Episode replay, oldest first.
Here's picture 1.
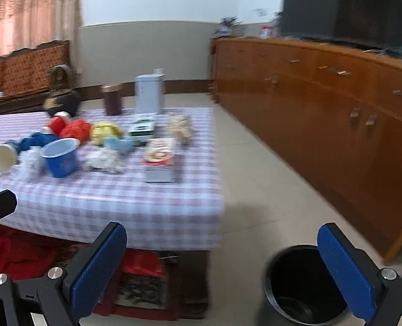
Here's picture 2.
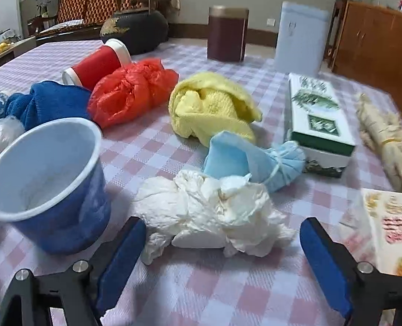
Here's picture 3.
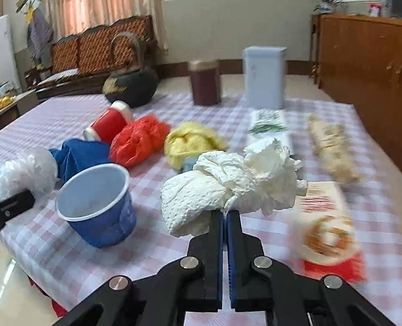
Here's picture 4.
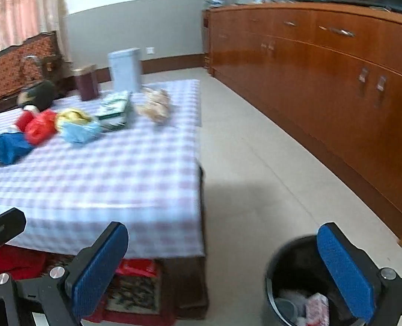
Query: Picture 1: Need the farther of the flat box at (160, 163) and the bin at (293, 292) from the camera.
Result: the bin
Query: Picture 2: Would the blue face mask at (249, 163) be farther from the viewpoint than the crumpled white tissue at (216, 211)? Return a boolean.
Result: true
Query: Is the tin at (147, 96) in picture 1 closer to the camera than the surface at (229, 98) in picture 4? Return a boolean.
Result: true
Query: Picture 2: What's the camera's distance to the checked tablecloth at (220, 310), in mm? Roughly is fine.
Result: 97 mm
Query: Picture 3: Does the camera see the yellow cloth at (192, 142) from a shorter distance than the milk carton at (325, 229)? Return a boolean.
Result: false
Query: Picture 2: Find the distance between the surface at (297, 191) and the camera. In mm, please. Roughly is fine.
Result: 154 mm
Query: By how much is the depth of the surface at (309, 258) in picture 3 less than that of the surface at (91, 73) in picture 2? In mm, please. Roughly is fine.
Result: 100 mm
